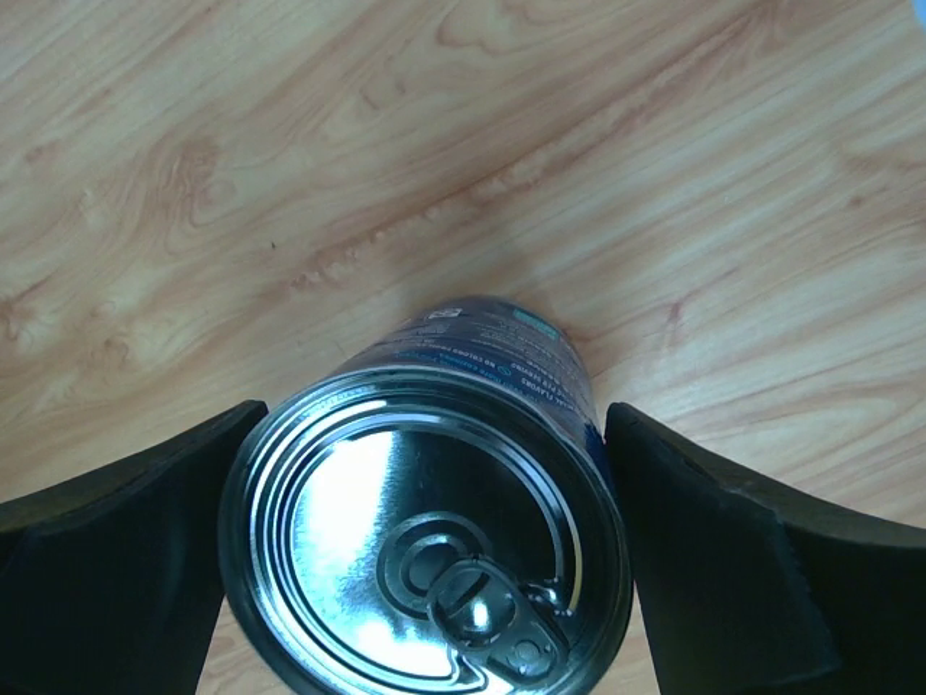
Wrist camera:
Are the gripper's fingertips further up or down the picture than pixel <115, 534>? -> up
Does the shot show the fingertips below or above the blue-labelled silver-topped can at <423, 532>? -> above
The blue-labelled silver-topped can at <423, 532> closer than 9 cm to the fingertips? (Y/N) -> Y
